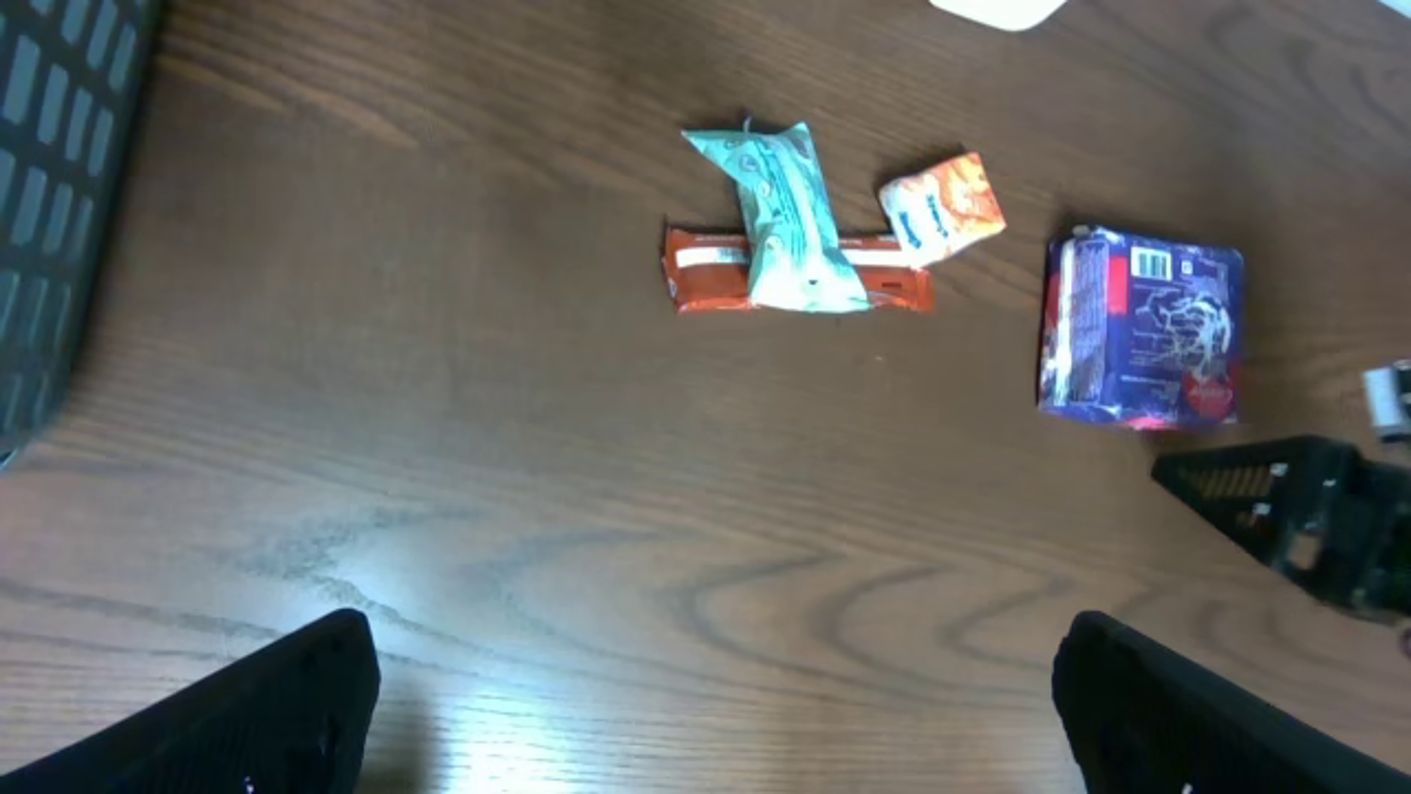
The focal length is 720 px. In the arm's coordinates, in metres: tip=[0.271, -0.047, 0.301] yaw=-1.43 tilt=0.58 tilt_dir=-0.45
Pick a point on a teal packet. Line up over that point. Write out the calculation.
Teal packet: at (805, 279)
Where the gripper would land: (512, 467)
Error right in the picture ≈ 0.143 m
Error up in the picture ≈ 0.102 m
Picture right, in the arm's axes = (cos(yaw), sin(yaw)) = (cos(-1.43), sin(-1.43)) = (0.140, -0.990)
Picture up, in the arm's axes = (-sin(yaw), cos(yaw)) = (0.990, 0.140)
Move = error right × picture right + error up × picture up = 0.143 × (0.140, -0.990) + 0.102 × (0.990, 0.140) = (0.121, -0.127) m
Goal = tip + move = (0.271, -0.047) + (0.121, -0.127) = (0.392, -0.174) m
Length of the move = √(0.121² + (-0.127)²) = 0.175 m
Already lined up (within 0.02 m)? 0.175 ≥ 0.02, so no
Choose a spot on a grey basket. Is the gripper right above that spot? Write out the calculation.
Grey basket: at (76, 43)
Where the gripper would land: (512, 467)
Error right in the picture ≈ -0.163 m
Error up in the picture ≈ 0.163 m
Picture right, in the arm's axes = (cos(yaw), sin(yaw)) = (cos(-1.43), sin(-1.43)) = (0.140, -0.990)
Picture up, in the arm's axes = (-sin(yaw), cos(yaw)) = (0.990, 0.140)
Move = error right × picture right + error up × picture up = -0.163 × (0.140, -0.990) + 0.163 × (0.990, 0.140) = (0.139, 0.184) m
Goal = tip + move = (0.271, -0.047) + (0.139, 0.184) = (0.410, 0.137) m
Length of the move = √(0.139² + 0.184²) = 0.231 m
Lined up (within 0.02 m)? 0.231 ≥ 0.02, so no
